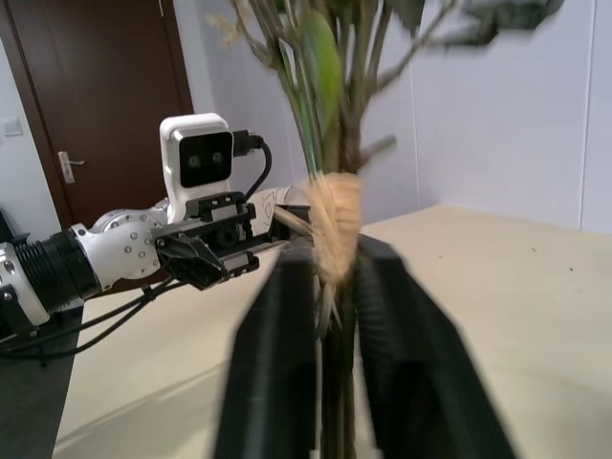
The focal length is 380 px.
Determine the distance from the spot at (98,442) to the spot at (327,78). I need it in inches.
I get 15.0 in.
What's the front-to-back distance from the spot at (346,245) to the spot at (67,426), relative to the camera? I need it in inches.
10.7 in more distance.
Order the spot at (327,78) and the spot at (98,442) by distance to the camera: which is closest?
The spot at (327,78), I think.
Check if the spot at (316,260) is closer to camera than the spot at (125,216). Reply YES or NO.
YES
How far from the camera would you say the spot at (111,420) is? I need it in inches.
The spot at (111,420) sits about 14.1 in away.
